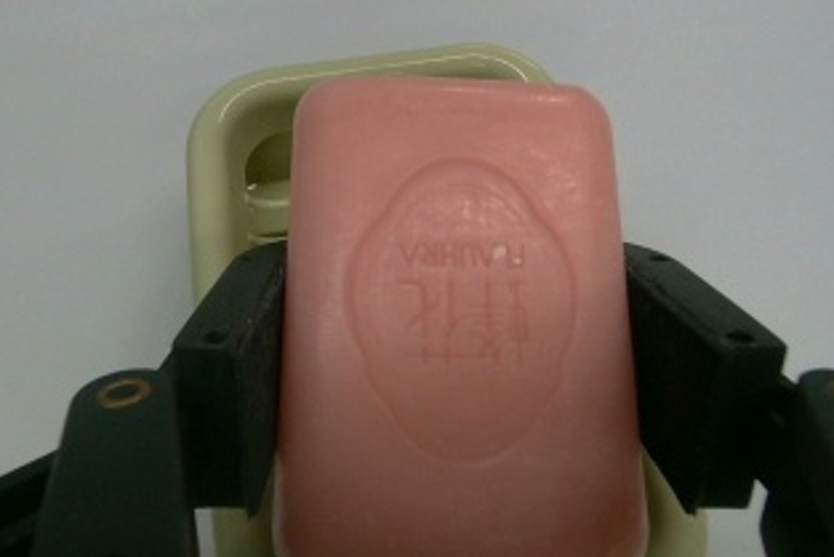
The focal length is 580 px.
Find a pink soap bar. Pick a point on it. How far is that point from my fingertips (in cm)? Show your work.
Where the fingertips would meet: pixel (435, 289), depth ~ 11.4 cm
Pink soap bar: pixel (459, 446), depth ~ 7.1 cm
Ahead = object depth - fingertip depth = 7.1 - 11.4 = -4.3 cm
Right of the fingertips ~ -0.1 cm
Down from the fingertips ~ 1.6 cm
Straight-line distance = sqrt(ahead**2 + right**2 + down**2) = sqrt((-4.3)**2 + (-0.1)**2 + 1.6**2) = 4.6 cm
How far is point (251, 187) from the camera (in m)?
0.143
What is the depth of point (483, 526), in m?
0.069
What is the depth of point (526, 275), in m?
0.075
